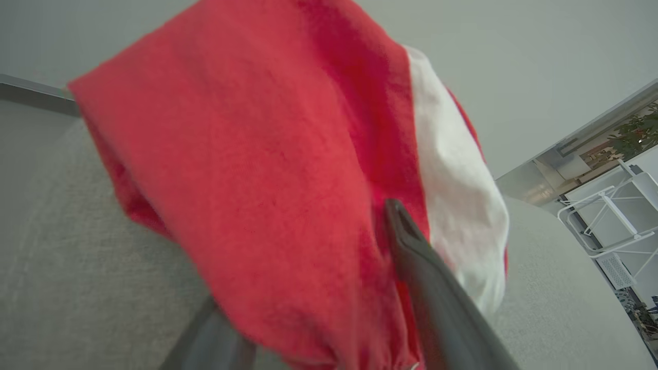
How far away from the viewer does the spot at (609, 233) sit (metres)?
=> Approx. 2.14 m.
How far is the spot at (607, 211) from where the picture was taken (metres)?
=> Approx. 2.18 m.
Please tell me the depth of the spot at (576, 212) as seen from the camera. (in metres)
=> Approx. 2.41 m.
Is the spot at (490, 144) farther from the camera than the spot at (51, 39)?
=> Yes.
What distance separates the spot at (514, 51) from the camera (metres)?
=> Approx. 0.47 m.
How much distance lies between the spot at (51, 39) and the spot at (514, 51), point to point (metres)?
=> Approx. 0.76 m.
